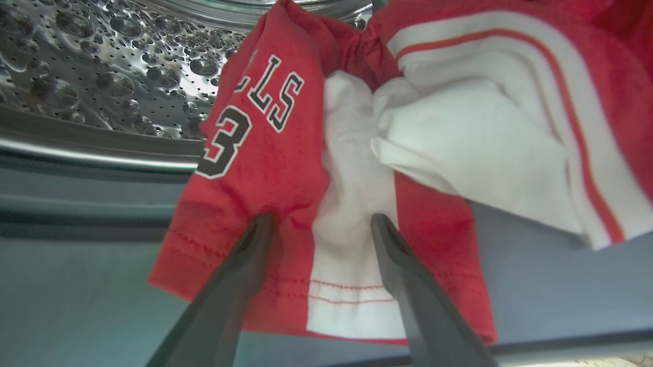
> Estimate the distance from the camera to point (235,11). (in millimetres)
299
